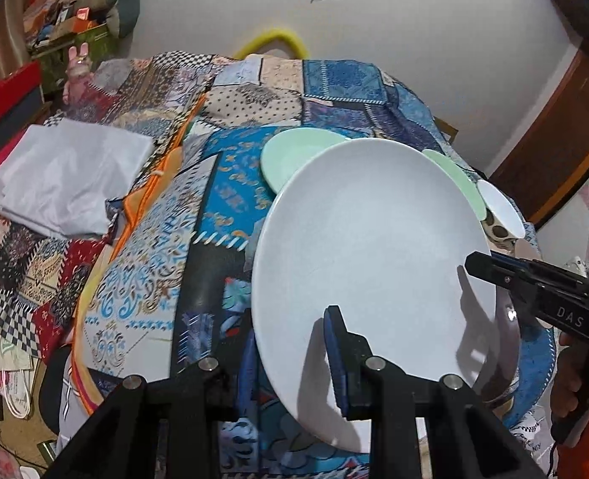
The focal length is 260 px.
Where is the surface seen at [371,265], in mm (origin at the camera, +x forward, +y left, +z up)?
(147, -45, -15)

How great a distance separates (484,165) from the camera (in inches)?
75.45

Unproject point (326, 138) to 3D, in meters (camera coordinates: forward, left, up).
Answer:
(0.358, -0.046, 0.147)

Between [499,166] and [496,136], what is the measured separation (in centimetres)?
30.2

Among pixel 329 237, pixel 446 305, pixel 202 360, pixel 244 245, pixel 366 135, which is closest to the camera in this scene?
pixel 202 360

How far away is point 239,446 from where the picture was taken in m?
0.14

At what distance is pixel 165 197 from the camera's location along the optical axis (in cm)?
29.6

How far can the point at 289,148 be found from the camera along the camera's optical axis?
1.071 ft

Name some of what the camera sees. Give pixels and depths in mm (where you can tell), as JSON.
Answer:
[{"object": "patchwork tablecloth", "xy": [146, 263], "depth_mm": 211}, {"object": "folded white cloth", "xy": [66, 180]}]

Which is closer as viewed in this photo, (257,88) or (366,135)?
(366,135)

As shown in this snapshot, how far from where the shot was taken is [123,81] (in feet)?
1.93

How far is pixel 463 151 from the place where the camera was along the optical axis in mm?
1814

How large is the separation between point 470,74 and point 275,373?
207.9 centimetres

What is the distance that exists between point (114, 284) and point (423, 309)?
262mm

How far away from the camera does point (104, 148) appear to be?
0.41 metres

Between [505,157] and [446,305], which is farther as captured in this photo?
[505,157]

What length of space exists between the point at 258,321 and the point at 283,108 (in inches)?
21.60

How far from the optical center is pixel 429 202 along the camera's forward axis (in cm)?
16.8
